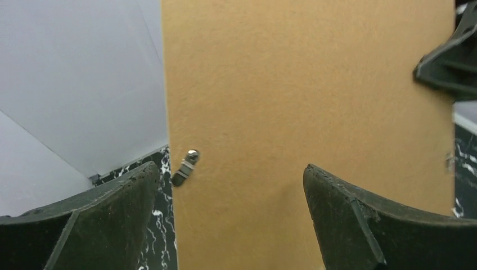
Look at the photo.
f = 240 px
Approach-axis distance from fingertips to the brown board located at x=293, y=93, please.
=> Around 5.2 centimeters
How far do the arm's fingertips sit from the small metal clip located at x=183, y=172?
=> Around 2.9 centimeters
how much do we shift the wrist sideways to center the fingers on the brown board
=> Right: 4.4 centimeters
